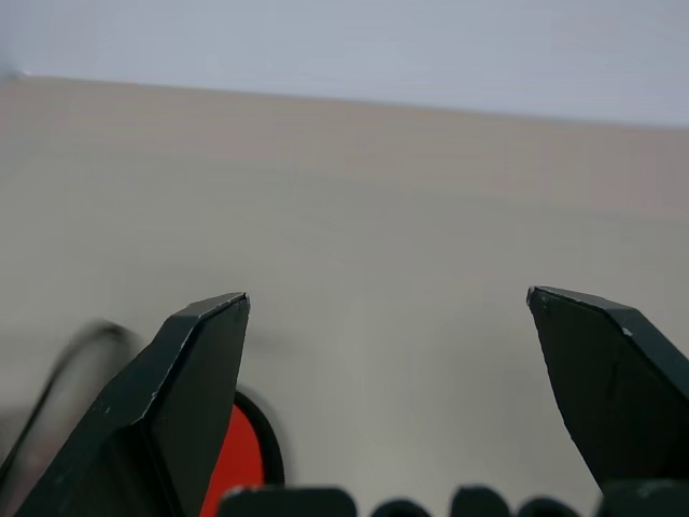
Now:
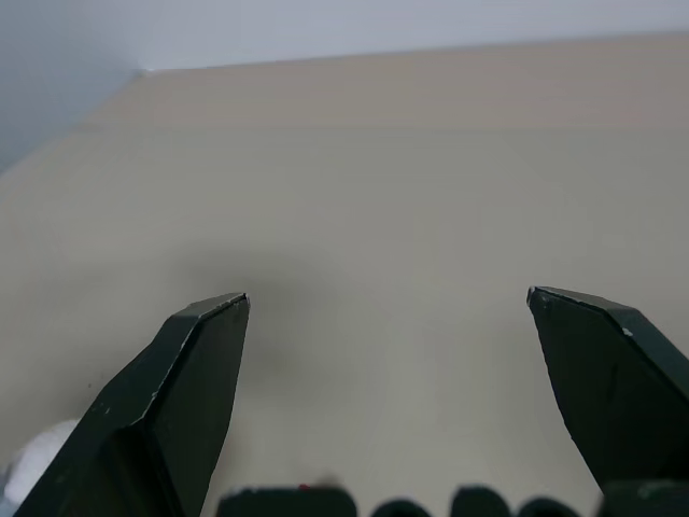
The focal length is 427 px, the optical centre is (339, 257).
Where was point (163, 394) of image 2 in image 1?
on the gripper
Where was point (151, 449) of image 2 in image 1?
on the gripper
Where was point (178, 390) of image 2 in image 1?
on the gripper
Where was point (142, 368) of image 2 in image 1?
on the gripper
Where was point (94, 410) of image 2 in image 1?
on the gripper
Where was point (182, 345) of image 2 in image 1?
on the gripper
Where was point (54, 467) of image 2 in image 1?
on the gripper
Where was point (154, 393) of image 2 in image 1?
on the gripper
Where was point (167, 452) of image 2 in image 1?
on the gripper
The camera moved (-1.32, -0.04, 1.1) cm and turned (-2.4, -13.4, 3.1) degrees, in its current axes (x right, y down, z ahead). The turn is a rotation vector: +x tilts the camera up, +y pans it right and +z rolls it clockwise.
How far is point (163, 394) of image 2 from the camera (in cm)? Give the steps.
In image 1: it moves with the camera, so can't triangulate
Estimated depth ≈ 6.2 cm
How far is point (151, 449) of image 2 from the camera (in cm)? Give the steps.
In image 1: it moves with the camera, so can't triangulate
Estimated depth ≈ 6.0 cm
